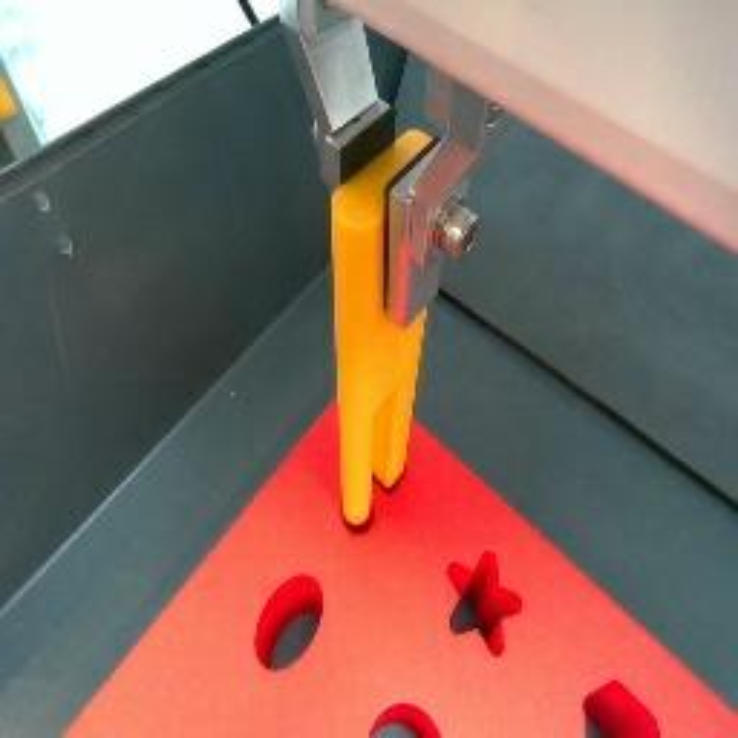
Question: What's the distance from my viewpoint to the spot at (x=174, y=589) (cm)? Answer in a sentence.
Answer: The distance between the lens and the spot at (x=174, y=589) is 26.8 cm.

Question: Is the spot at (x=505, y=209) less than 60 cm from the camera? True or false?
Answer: True.

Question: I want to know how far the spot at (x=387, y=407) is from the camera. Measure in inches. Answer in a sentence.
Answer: The camera sees the spot at (x=387, y=407) at a depth of 8.0 in.

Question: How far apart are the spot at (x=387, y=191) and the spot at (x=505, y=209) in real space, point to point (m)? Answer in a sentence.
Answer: As the crow flies, the spot at (x=387, y=191) to the spot at (x=505, y=209) is 0.261 m.

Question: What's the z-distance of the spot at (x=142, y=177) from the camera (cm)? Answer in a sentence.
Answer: The spot at (x=142, y=177) has a depth from the camera of 26.0 cm.

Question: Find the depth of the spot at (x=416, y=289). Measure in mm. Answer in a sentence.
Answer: Seen from the camera, the spot at (x=416, y=289) lies at a depth of 140 mm.

